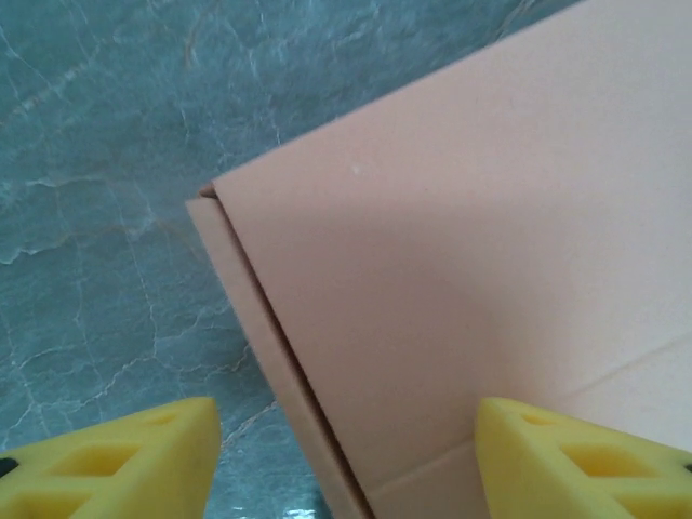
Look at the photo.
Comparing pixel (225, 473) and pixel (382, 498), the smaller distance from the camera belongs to pixel (382, 498).
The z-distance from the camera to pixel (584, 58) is nine centimetres.
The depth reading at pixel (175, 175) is thirteen centimetres.
